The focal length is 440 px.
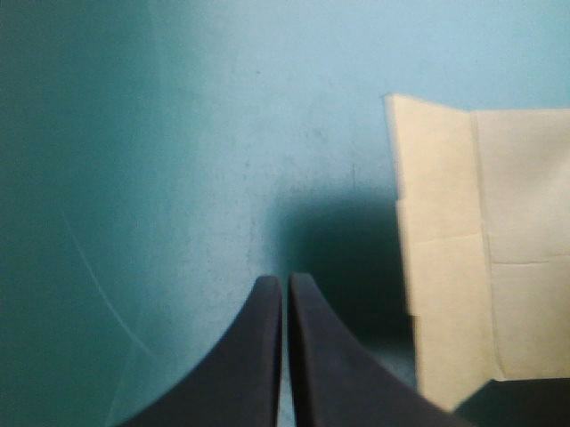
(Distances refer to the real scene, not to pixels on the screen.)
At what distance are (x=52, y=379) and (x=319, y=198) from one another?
0.223 meters

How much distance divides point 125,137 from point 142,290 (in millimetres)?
113

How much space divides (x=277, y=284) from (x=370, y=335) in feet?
0.854

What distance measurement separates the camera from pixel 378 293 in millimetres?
356

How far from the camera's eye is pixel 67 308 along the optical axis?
11.44 inches

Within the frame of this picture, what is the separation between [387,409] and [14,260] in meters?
0.295

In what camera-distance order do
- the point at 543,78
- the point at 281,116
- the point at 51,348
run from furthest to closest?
1. the point at 543,78
2. the point at 281,116
3. the point at 51,348

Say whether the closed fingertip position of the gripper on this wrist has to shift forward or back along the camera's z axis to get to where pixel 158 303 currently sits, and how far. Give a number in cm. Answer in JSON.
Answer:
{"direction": "forward", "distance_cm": 18.7}

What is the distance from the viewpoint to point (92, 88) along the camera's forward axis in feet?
1.087

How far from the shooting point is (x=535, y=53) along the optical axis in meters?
0.471

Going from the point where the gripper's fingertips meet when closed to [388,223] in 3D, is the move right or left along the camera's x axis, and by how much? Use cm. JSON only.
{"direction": "right", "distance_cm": 8.9}

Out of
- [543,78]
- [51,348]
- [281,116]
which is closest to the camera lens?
[51,348]

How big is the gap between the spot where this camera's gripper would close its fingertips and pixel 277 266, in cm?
21.9

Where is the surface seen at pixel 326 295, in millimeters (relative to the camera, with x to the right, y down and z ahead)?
(35, 81, 343)

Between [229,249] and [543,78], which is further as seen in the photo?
[543,78]

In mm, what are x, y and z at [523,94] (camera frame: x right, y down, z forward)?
(245, -98, 451)

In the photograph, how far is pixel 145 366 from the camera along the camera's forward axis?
295mm

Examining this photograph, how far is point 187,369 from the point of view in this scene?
0.302 metres

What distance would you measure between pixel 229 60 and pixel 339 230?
0.169 m

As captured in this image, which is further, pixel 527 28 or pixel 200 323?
pixel 527 28

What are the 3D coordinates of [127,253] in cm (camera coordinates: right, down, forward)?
(-10.8, 4.4, 31.0)

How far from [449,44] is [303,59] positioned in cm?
15.8

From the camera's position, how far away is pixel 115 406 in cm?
28.5

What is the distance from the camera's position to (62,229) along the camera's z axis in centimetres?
30.2

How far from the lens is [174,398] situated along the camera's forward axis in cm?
6.5

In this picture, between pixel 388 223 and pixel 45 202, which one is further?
pixel 388 223

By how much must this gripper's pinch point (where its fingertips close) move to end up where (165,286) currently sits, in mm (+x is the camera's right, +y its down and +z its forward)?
(-84, 36, 192)
